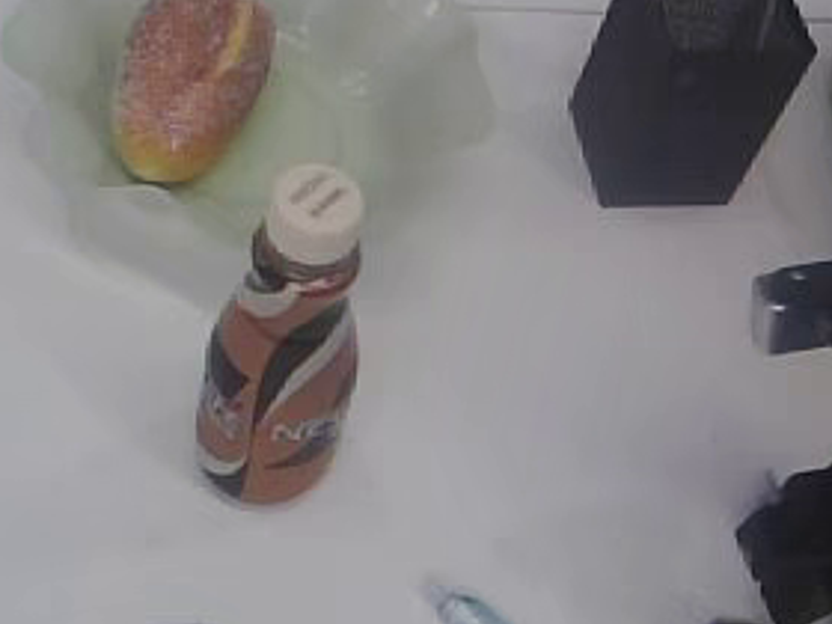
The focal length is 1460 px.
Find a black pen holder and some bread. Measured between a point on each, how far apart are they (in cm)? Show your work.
Black pen holder: pixel (678, 99), depth ~ 66.6 cm
Bread: pixel (197, 66), depth ~ 64.6 cm
Difference across the image ~ 21.6 cm
Depth difference = 66.6 - 64.6 = 2.0 cm
Total distance = sqrt(difference across the image**2 + depth difference**2) = sqrt(21.6**2 + 2.0**2) = 21.7 cm
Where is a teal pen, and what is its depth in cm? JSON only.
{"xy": [468, 616], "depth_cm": 57.6}
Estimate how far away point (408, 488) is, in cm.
61.1
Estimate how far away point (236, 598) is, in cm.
56.9
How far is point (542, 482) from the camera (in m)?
0.626
